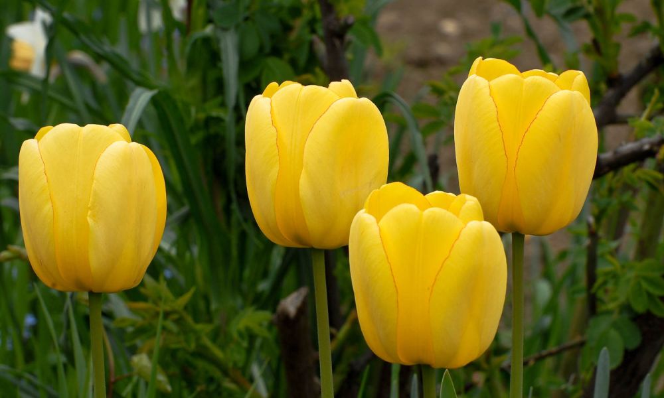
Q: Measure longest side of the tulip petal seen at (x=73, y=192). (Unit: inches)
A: About 2.4 in, I think.
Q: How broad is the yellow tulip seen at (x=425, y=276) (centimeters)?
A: roughly 5.4 cm
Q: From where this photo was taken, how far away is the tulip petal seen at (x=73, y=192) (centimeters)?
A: 49.4 cm or so.
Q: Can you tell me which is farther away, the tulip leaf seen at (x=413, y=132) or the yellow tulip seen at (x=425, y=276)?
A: The more distant is the tulip leaf.
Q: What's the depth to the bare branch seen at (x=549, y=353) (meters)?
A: The camera is 0.737 m from the bare branch seen at (x=549, y=353).
